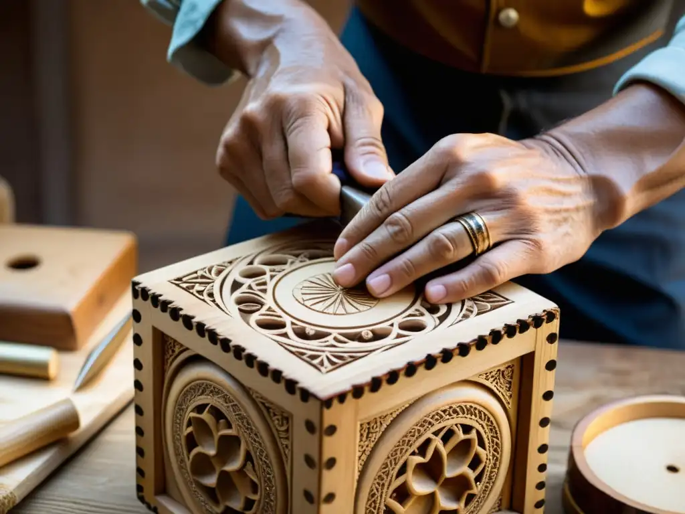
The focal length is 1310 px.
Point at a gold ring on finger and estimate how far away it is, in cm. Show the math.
Location: (475, 231)
Opposite edges: (465, 214), (486, 251)
Size in pixels = √((486 - 465)² + (251 - 214)²) = 43 px
Real size ≈ 2.1 cm
Depth = focal length × real size / size in pixels = 1310 × 2.1 / 43 = 64.0 cm
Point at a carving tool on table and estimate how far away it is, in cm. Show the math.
Location: (103, 353)
Opposite edges: (74, 390), (130, 313)
Size in pixels = √((130 - 74)² + (390 - 313)²) = 95 px
Real size ≈ 5.8 cm
Depth = focal length × real size / size in pixels = 1310 × 5.8 / 95 = 80.0 cm
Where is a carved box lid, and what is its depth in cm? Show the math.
Location: (326, 314)
Opposite edges: (134, 283), (542, 320)
Size in pixels = √((542 - 134)² + (320 - 283)²) = 410 px
Real size ≈ 20.1 cm
Depth = focal length × real size / size in pixels = 1310 × 20.1 / 410 = 64.2 cm
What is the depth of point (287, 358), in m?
0.604
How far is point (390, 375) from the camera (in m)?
0.594
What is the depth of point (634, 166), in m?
0.728
